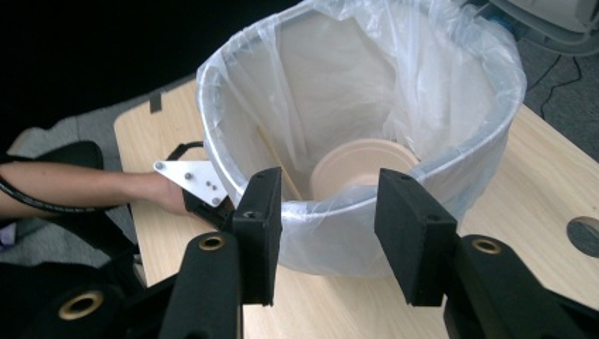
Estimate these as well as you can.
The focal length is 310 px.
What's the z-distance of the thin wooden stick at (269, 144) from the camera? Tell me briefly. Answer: It's 33.3 centimetres away.
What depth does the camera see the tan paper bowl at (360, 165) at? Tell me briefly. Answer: Roughly 37.9 centimetres from the viewpoint.
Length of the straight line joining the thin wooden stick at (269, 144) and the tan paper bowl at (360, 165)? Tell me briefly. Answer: Best guess: 12.0 centimetres.
